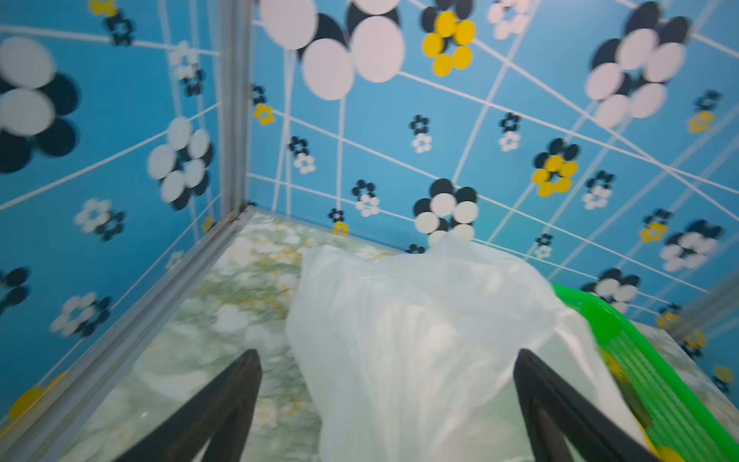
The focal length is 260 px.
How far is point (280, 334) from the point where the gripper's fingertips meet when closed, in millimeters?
339

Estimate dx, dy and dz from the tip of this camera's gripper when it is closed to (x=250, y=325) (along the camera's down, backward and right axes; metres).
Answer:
(0.099, -0.279, -0.195)

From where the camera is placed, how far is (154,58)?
0.309 metres

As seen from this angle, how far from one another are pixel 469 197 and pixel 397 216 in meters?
0.165

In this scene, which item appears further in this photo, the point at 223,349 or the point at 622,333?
the point at 622,333

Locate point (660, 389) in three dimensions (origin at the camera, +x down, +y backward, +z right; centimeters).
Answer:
(27.3, -42.8, 45.4)

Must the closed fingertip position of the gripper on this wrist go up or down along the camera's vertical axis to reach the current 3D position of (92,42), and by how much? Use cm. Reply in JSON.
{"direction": "up", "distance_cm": 20.1}

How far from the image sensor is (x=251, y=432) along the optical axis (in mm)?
285

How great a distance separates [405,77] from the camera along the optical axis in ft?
1.515

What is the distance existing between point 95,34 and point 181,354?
0.329 m

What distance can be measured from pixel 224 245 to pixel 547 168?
65.1cm

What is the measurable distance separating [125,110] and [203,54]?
14.3 cm

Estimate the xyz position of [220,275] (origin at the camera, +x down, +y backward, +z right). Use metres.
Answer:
(0.093, -0.418, -0.268)

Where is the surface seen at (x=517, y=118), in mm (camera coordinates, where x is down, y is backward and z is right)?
(-169, -489, 249)

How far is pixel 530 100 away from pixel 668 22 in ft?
0.716

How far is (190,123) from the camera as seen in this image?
397 mm

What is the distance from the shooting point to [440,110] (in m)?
0.487

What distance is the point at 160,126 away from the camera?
34.5cm

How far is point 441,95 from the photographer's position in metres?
0.474

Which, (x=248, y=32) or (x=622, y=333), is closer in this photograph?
(x=248, y=32)

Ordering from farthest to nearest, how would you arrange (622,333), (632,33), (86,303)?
(622,333), (632,33), (86,303)

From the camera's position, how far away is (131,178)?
32.5cm

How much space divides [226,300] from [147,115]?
9.95 inches

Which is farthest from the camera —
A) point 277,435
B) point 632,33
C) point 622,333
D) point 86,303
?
point 622,333

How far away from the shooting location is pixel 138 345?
0.318 meters

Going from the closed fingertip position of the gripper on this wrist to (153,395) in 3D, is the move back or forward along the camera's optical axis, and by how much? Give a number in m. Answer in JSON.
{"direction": "forward", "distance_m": 0.189}

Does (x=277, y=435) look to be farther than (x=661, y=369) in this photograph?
No
